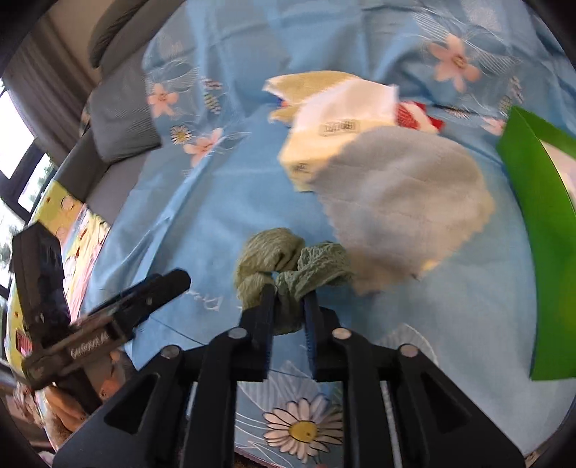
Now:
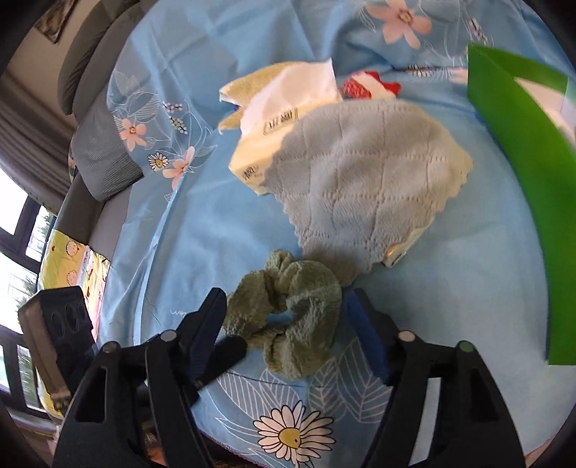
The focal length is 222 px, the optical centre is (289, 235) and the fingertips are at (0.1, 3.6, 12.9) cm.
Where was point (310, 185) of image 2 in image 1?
[358, 194]
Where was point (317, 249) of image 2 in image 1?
[354, 254]
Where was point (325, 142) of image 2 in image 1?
[383, 160]
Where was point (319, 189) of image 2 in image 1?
[367, 200]
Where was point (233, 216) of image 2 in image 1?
[267, 206]
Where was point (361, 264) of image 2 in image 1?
[395, 273]
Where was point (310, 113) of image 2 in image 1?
[373, 129]
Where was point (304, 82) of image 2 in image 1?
[367, 98]
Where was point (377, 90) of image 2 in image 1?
[425, 123]
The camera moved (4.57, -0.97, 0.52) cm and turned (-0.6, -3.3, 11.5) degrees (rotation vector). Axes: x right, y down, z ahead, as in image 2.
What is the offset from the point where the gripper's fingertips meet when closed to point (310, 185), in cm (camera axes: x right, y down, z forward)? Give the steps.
In image 1: (358, 194)
Lens distortion: small
With the camera's turn undone = (358, 194) rotated by (0.6, 3.3, -11.5) degrees = (362, 176)
Parallax in x = 362 - 310 = 52 px
Pixels from centre = 362 - 289 = 73 px
Depth = (focal length · move right - pixels from centre · move ahead) / parallax = (222 · 4.57 - 73 · 0.52) / 52 = (1014.54 - 37.96) / 52 = 976.58 / 52 = 18.8 cm
Right of the camera ≈ 1.8 cm
Down from the camera ≈ -4.4 cm
Offset = (right, down, depth) - fingertips = (1.8, -4.4, 18.8) - (0.1, 3.6, 12.9) = (1.7, -8.0, 5.9) cm
Between the fingers? no
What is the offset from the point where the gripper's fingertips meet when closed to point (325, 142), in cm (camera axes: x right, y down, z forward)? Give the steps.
In image 1: (383, 160)
Lens distortion: too large to triangulate
Depth ≈ 15.6 cm
Right of the camera ≈ 2.7 cm
Down from the camera ≈ -7.1 cm
Offset = (right, down, depth) - fingertips = (2.7, -7.1, 15.6) - (0.1, 3.6, 12.9) = (2.6, -10.7, 2.7) cm
Between the fingers? no
